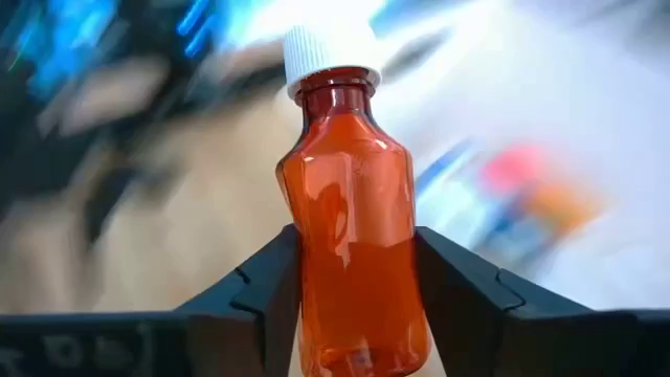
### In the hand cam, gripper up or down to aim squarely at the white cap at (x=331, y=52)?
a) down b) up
b) up

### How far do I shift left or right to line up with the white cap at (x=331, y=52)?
left by 11 mm

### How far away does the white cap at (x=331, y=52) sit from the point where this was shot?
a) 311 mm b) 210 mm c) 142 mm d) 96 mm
d) 96 mm

